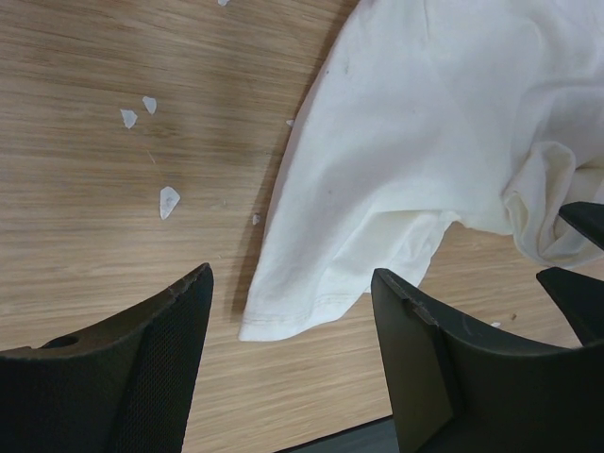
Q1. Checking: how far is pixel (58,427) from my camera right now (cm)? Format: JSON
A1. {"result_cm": 5.7}

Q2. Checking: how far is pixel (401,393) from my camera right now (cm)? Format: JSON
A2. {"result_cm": 11.0}

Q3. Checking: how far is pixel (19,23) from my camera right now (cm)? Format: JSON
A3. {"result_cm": 12.7}

